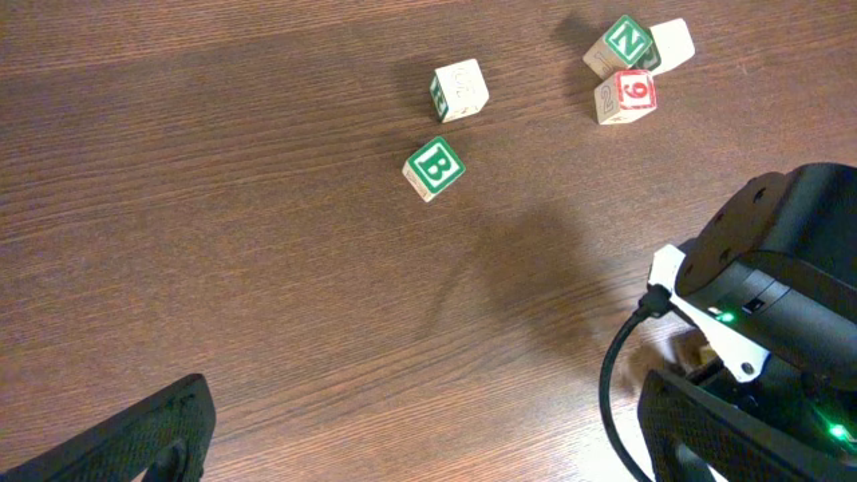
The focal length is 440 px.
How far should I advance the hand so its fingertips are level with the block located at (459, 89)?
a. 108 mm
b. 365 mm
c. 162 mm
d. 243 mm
d
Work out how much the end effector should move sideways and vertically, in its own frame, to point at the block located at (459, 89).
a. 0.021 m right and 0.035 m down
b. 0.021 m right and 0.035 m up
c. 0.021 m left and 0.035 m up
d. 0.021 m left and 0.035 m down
b
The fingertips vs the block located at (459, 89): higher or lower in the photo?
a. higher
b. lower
b
